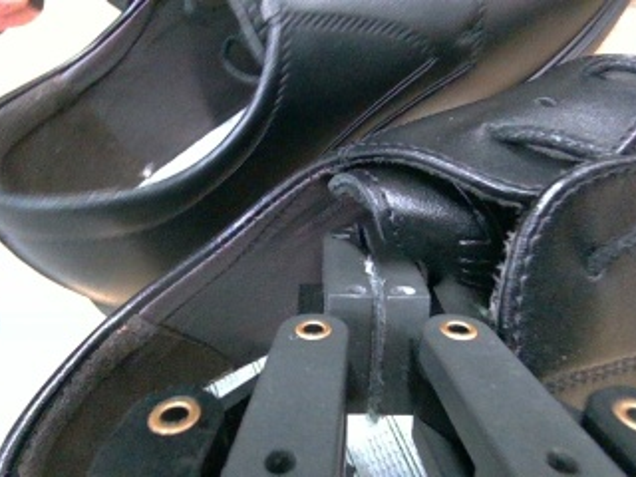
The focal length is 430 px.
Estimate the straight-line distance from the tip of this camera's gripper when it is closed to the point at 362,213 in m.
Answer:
0.01

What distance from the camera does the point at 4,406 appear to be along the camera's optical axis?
0.731 feet

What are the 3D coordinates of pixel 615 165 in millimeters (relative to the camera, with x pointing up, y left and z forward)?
(13, -54, 77)

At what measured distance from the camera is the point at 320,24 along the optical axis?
0.355 ft

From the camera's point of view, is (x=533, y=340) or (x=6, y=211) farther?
(x=6, y=211)

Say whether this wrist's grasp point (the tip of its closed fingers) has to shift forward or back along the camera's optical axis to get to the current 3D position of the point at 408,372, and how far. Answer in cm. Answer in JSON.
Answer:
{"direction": "back", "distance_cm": 3.1}

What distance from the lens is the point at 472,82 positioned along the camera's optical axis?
0.14m

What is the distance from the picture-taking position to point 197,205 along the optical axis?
4.57 inches

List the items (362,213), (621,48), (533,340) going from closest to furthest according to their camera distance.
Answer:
(533,340) < (362,213) < (621,48)

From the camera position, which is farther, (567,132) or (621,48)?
(621,48)

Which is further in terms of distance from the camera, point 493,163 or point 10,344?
point 10,344

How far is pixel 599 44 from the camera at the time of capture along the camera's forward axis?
0.19 meters

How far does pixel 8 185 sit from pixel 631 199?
0.495 ft

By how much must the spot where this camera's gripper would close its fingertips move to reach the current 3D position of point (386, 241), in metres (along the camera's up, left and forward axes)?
(0.006, -0.004, -0.021)

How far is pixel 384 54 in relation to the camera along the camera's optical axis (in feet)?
0.39

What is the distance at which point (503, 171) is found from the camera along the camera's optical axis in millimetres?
82

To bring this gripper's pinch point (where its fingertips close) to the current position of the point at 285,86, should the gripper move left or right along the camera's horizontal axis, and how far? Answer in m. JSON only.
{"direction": "left", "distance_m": 0.019}

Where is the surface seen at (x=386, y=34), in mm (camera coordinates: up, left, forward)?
(55, -19, 117)

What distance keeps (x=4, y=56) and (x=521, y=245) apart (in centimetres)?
39.0

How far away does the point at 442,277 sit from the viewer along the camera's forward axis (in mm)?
89

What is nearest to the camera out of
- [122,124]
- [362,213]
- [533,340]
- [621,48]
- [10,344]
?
[533,340]

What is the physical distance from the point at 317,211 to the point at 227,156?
0.094 feet

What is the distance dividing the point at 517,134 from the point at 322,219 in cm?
4.6

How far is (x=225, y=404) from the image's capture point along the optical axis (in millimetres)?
64

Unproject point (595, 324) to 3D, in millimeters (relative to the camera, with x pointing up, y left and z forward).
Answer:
(-17, -55, 84)

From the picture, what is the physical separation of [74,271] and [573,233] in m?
0.13

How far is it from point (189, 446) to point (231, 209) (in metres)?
0.07
